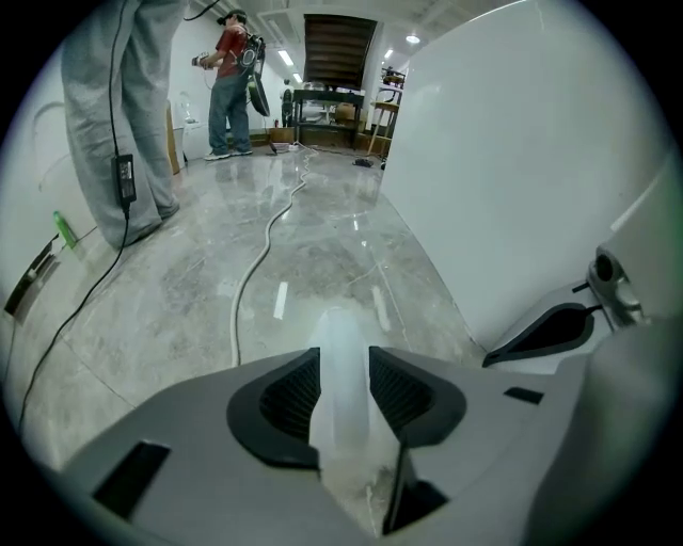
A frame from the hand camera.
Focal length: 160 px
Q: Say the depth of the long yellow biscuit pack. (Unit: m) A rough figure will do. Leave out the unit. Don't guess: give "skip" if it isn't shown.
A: skip
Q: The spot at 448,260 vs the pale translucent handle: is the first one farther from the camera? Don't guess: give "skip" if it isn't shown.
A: yes
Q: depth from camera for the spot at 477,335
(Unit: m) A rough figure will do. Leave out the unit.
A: 0.20
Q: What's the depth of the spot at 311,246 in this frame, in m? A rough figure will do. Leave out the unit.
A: 0.31
